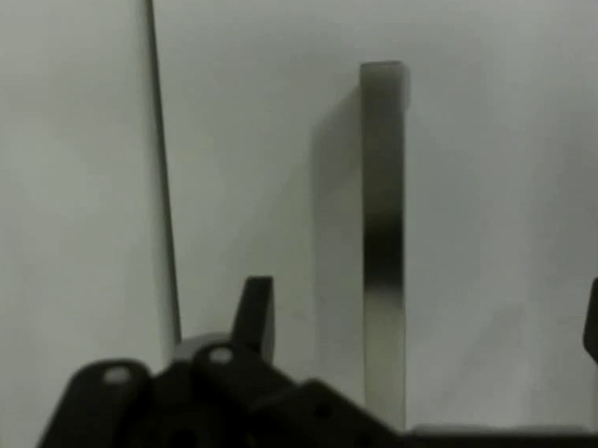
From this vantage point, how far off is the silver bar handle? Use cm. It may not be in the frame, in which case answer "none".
17.5cm.

